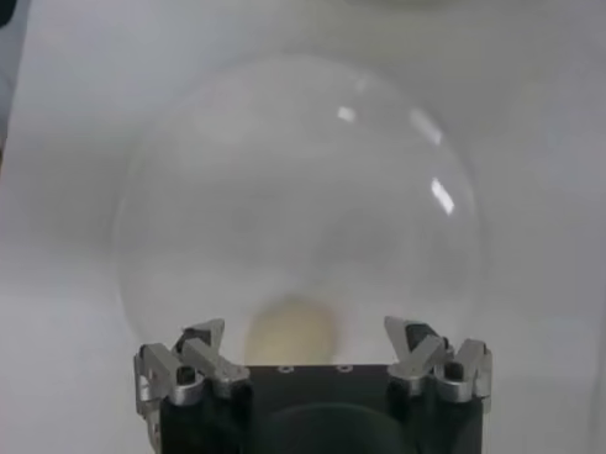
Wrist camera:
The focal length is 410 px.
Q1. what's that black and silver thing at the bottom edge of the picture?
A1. it's the robot's gripper, with two metal fingers.

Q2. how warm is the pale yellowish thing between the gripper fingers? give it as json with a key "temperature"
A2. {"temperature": "can't tell from the photo"}

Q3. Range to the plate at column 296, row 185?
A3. 354 mm

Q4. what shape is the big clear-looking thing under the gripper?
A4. round, like a circle

